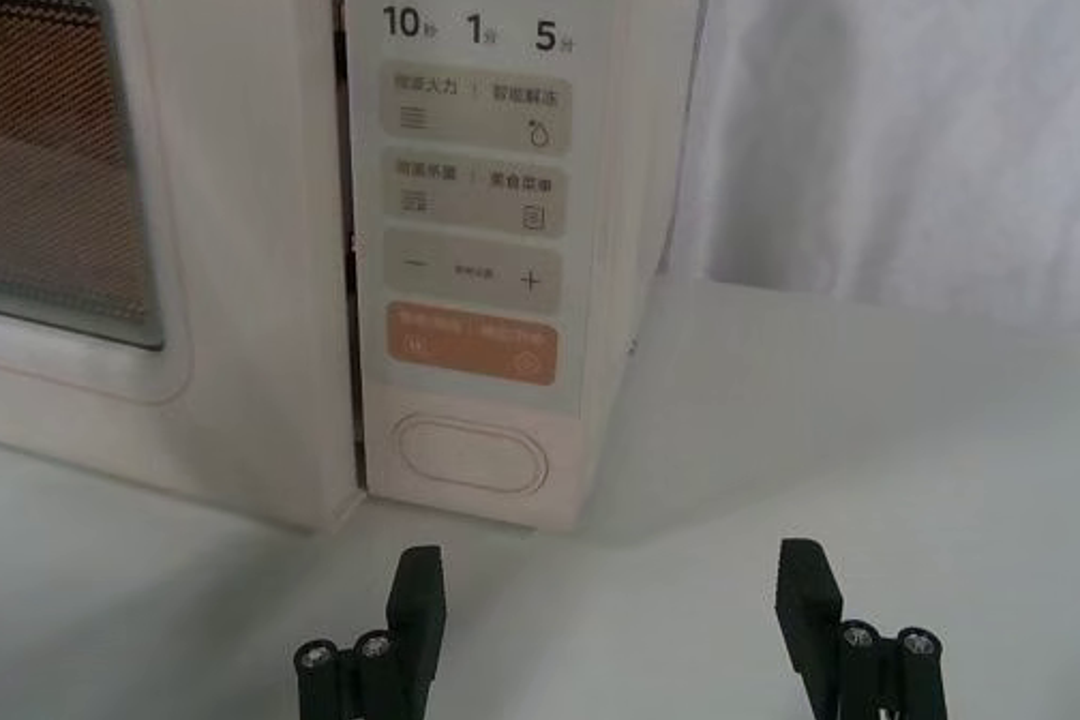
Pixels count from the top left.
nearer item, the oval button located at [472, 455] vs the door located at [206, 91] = the door
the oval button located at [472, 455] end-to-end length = 58 millimeters
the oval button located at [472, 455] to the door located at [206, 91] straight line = 151 millimeters
